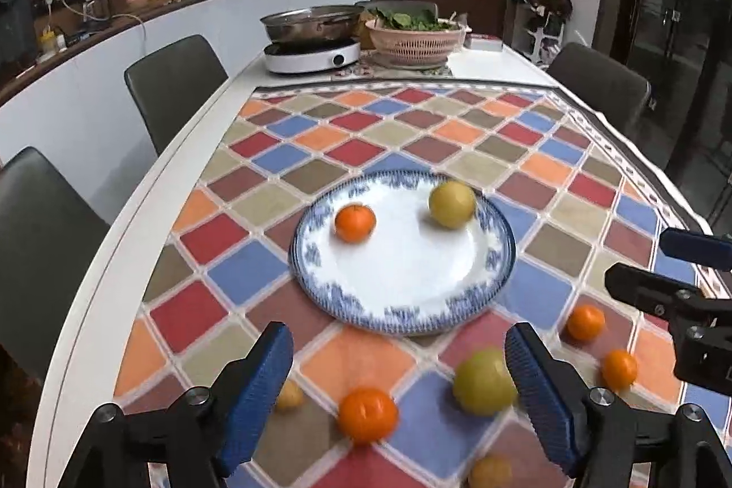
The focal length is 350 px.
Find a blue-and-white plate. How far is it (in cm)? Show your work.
Pixel: (420, 277)
Edges: (297, 228), (509, 275)
Apparent span = √((509 − 297)² + (275 − 228)²) = 217 px
Actual span ≈ 21.2 cm
Depth = focal length × actual span / apparent span = 350 × 21.2 / 217 = 34.2 cm
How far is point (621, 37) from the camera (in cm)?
139.5
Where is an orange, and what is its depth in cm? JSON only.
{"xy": [369, 415], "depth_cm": 19.6}
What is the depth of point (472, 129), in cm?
54.0
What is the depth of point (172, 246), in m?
0.338
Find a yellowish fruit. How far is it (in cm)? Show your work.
Pixel: (451, 203)
Edges: (432, 190), (471, 217)
Apparent span = √((471 − 432)² + (217 − 190)²) = 47 px
Actual span ≈ 4.7 cm
Depth = focal length × actual span / apparent span = 350 × 4.7 / 47 = 35.0 cm
